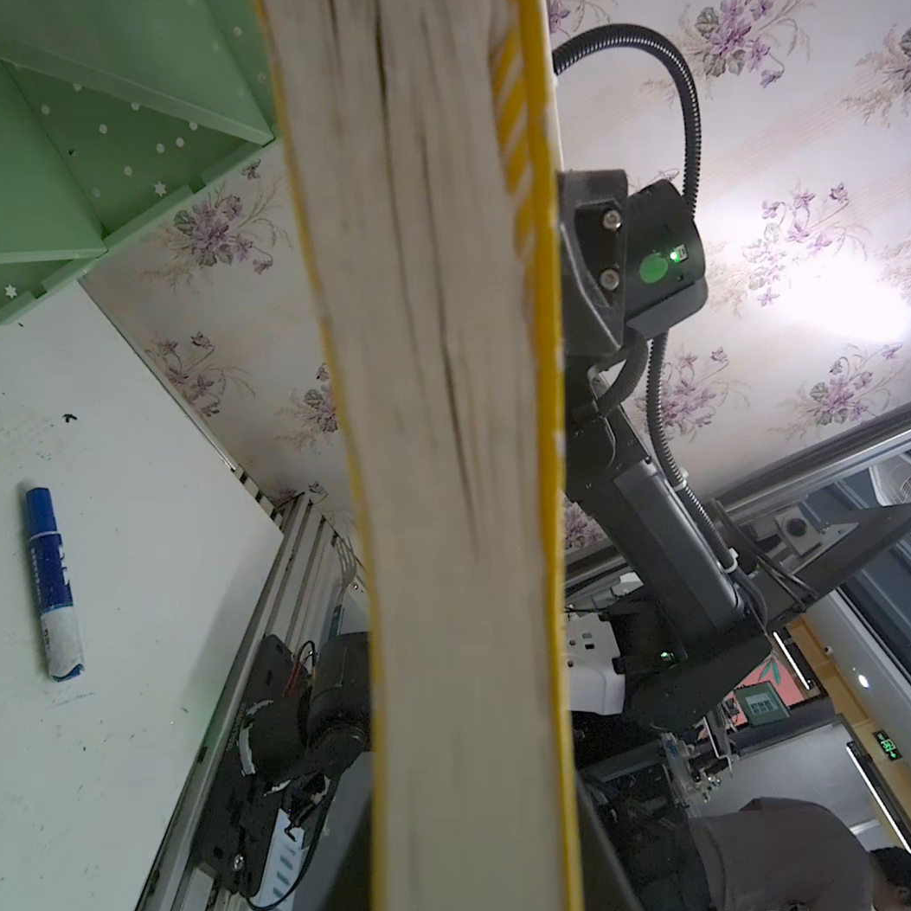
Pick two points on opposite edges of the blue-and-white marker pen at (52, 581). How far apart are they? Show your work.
True span ≈ 12.9 cm
Opposite edges: (37, 488), (68, 679)
Apparent span = √((68 - 37)² + (679 - 488)²) = 193 px
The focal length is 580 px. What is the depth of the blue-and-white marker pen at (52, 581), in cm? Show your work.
Depth = focal length × true span / apparent span = 580 × 12.9 / 193 = 38.8 cm
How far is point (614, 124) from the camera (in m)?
0.62
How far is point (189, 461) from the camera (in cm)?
61.1
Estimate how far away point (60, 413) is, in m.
0.49
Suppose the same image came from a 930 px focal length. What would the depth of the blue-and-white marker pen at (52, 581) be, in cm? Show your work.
Depth = focal length × true span / apparent span = 930 × 12.9 / 193 = 62.2 cm
